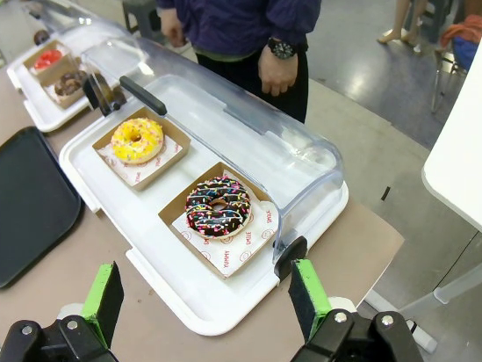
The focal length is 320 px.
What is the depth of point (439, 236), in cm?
121.6
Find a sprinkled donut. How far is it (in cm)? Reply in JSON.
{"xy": [222, 190], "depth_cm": 45.2}
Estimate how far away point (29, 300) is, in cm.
41.9
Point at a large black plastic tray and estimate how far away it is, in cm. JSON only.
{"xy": [19, 201], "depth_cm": 53.6}
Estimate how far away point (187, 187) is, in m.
0.469
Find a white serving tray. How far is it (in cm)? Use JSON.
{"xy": [211, 304], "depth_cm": 39.5}
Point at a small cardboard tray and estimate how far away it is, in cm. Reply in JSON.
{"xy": [226, 254], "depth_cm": 43.3}
